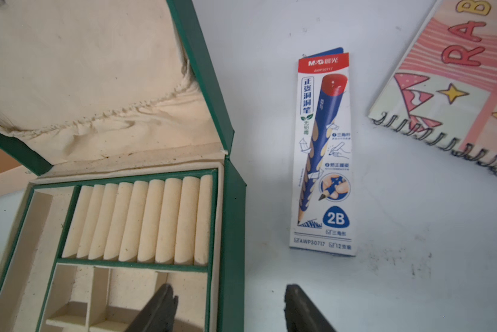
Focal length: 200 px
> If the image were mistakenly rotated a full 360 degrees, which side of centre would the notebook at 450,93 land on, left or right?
right
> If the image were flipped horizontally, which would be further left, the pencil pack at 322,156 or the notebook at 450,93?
the notebook
